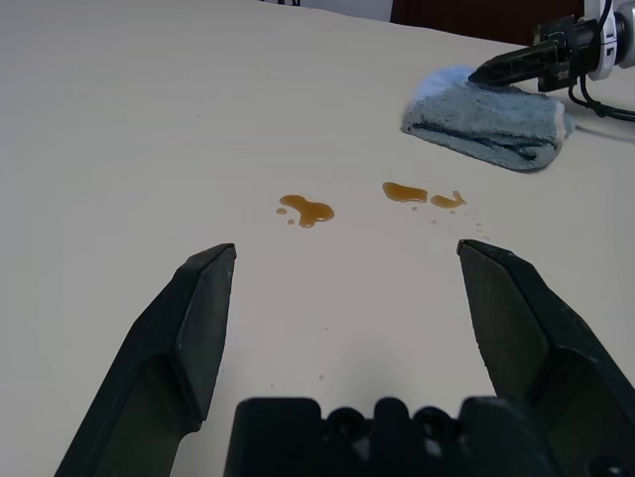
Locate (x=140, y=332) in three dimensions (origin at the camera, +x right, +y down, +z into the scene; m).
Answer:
(-0.038, 0.019, 0.083)

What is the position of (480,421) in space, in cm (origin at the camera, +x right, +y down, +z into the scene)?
(2.6, 2.9, 6.3)

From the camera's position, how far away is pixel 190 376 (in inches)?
3.34

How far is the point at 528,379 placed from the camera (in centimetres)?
8.3

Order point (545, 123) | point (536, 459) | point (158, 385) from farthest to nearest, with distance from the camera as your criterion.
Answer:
point (545, 123)
point (158, 385)
point (536, 459)

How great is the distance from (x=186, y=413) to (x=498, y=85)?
45.7 cm

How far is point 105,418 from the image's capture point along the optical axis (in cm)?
6.6

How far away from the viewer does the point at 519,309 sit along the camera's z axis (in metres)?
0.089

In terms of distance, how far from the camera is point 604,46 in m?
0.387

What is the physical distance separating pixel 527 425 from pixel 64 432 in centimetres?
18.8

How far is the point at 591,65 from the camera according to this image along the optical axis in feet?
1.320

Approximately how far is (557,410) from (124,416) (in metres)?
0.084

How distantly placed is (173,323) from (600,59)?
0.493 meters

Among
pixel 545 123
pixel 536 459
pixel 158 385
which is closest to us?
pixel 536 459

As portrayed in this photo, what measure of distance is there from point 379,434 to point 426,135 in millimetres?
379

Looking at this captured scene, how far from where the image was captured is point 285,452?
0.061 meters

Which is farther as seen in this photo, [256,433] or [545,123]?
[545,123]

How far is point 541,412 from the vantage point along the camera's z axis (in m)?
0.082

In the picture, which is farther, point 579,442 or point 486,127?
point 486,127

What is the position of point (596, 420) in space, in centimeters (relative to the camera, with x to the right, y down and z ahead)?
(5.1, 3.3, 7.0)

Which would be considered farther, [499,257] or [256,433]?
[499,257]

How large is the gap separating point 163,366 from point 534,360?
77 millimetres

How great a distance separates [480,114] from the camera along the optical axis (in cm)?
39.4
